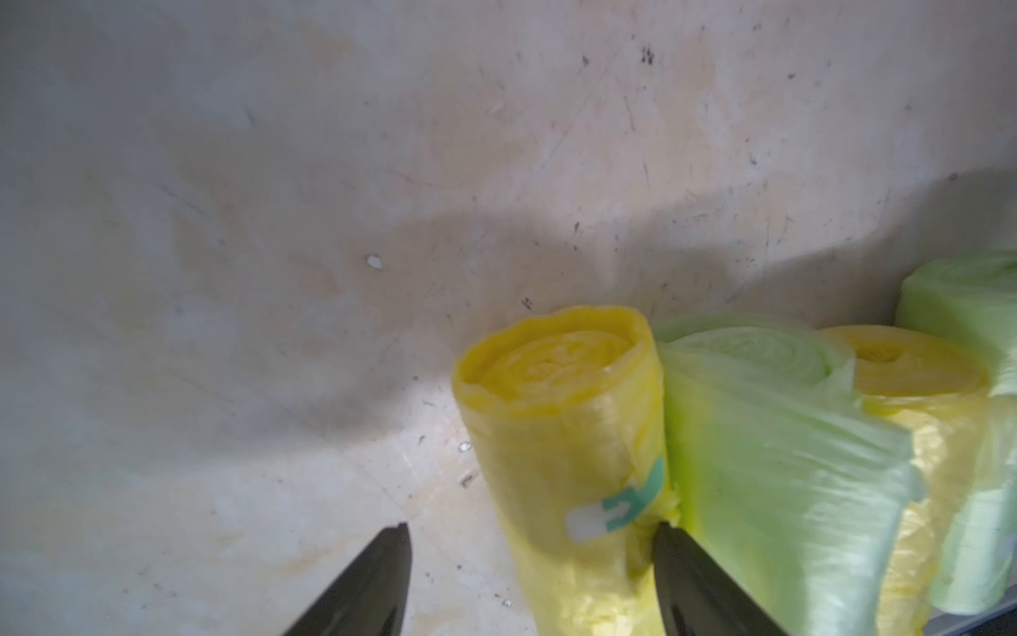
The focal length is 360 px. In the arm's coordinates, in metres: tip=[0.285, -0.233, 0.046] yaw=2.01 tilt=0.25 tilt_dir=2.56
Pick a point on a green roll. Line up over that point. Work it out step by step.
Green roll: pixel (772, 441)
Going straight down, the gripper lands at: (500, 454)
Offset right in the image ~ 0.051 m
Offset up in the image ~ 0.033 m
Image right, in the arm's axes = (cos(yaw), sin(yaw)) = (cos(2.01), sin(2.01)) = (-0.425, 0.905)
Image up, in the arm's axes = (-sin(yaw), cos(yaw)) = (-0.905, -0.425)
Move = offset right * image right + offset up * image up = 0.051 * (-0.425, 0.905) + 0.033 * (-0.905, -0.425) = (-0.052, 0.032) m
Goal = tip + move = (0.285, -0.233) + (-0.052, 0.032) = (0.233, -0.201) m
Distance to move = sqrt((-0.052)**2 + 0.032**2) = 0.061 m
Already lined up (within 0.02 m)? 0.061 >= 0.02, so no
